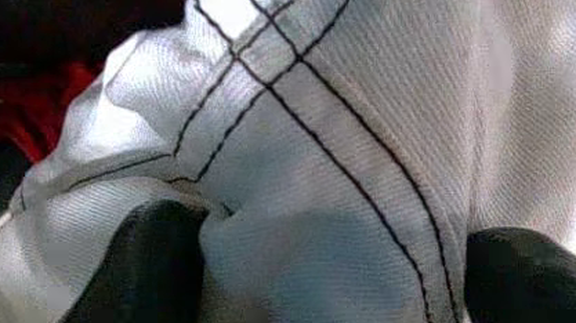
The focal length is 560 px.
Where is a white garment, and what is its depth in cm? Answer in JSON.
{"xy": [417, 105], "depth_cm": 7.9}
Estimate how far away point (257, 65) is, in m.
0.084
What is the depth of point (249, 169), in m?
0.087
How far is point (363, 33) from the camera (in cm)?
7.7
